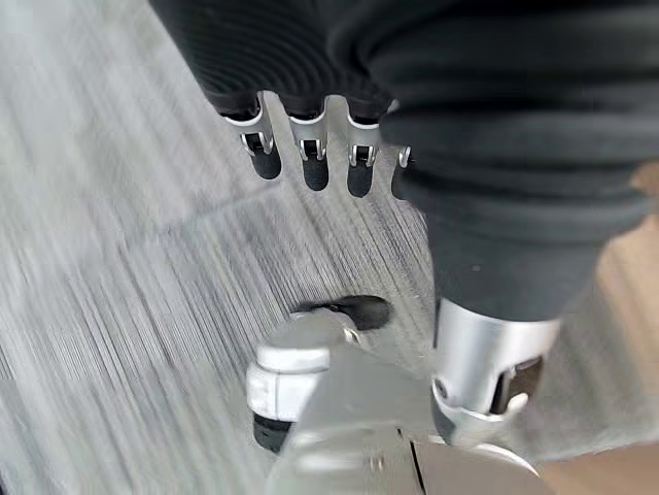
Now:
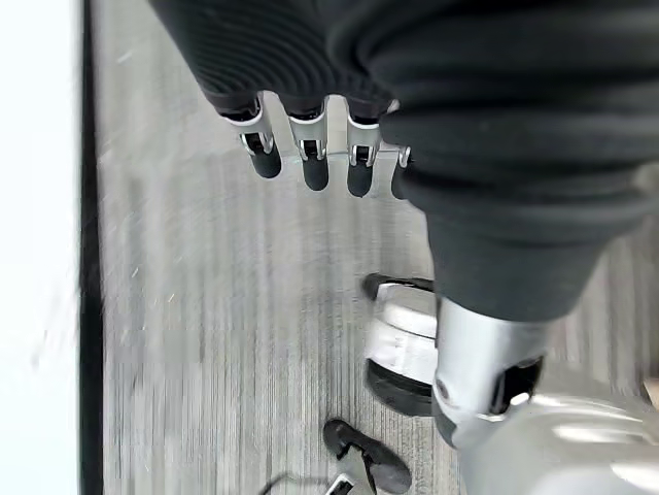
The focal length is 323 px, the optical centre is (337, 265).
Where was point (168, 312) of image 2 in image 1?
[74, 456]
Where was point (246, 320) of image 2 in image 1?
[162, 428]
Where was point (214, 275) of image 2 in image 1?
[111, 396]
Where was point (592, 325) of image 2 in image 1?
hidden
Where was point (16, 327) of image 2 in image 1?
out of view
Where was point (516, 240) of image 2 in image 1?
on the gripper
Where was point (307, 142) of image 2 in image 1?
on the gripper
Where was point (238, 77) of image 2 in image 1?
on the gripper
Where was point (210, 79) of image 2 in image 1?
on the gripper
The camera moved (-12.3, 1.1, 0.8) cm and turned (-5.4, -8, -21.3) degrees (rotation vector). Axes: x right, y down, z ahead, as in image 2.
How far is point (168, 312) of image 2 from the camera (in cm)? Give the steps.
Match in image 1: (74, 456)
Lens distortion: small
Without the rotation = (74, 456) rotated by (5.4, 8, 21.3) degrees = (110, 316)
Parallax in x = 110 − 168 = -58 px
Pixels from centre = 110 − 337 = -227 px
Depth = (focal length × move right − pixels from centre × move ahead) / parallax = (323 × (-12.3) − (-227) × 0.8) / (-58) = (-3972.9 − (-181.6)) / (-58) = -3791.3 / (-58) = 65.4 cm
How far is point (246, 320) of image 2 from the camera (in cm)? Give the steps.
Match in image 1: (162, 428)
Lens distortion: small
Without the rotation = (162, 428) rotated by (5.4, 8, 21.3) degrees = (184, 324)
Parallax in x = 184 − 246 = -62 px
Pixels from centre = 184 − 337 = -153 px
Depth = (focal length × move right − pixels from centre × move ahead) / parallax = (323 × (-12.3) − (-153) × 0.8) / (-62) = (-3972.9 − (-122.4)) / (-62) = -3850.5 / (-62) = 62.1 cm
